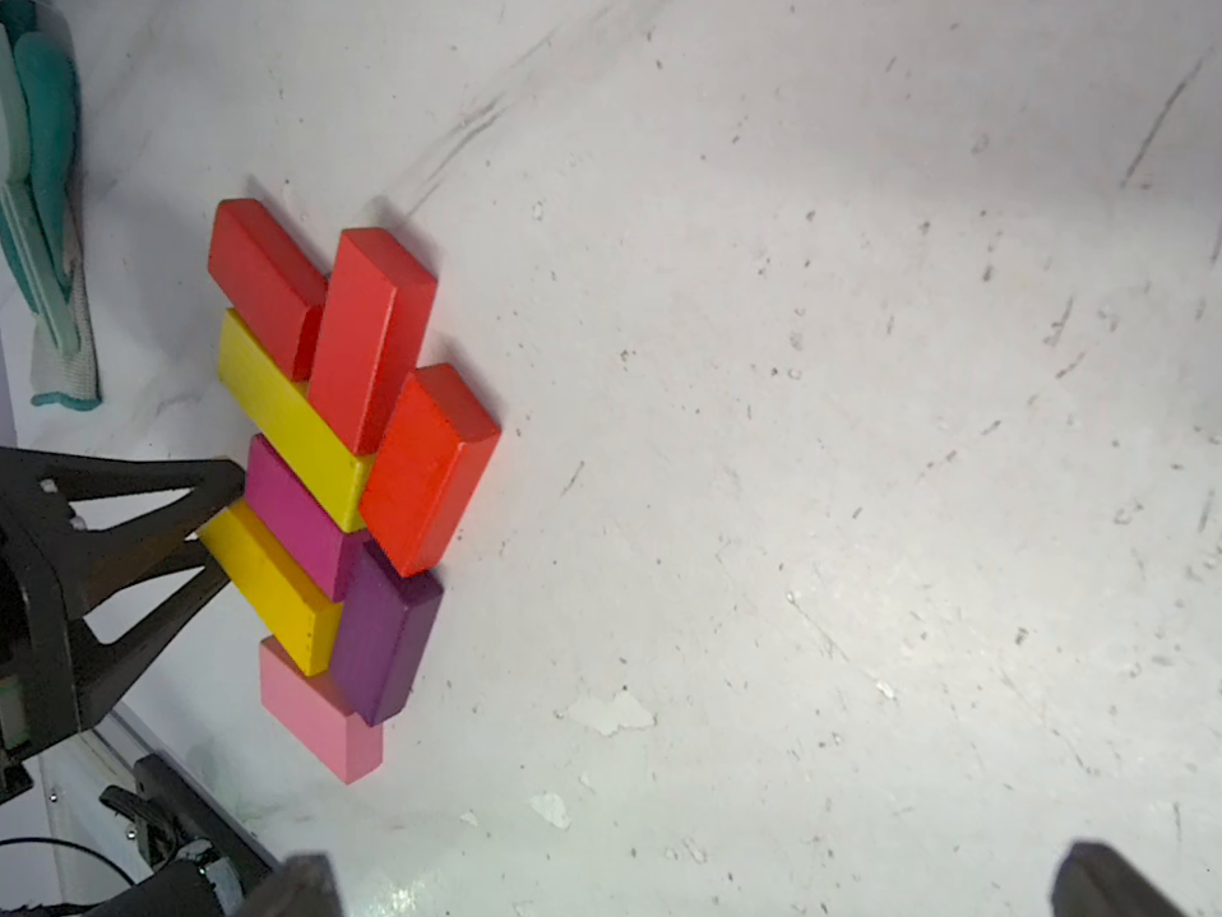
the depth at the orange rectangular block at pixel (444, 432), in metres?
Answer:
0.242
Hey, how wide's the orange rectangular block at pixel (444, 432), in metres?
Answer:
0.031
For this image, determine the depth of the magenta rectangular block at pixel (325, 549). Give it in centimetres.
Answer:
29.2
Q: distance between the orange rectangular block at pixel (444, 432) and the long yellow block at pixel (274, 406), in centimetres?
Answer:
9.3
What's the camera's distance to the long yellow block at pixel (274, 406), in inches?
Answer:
11.7
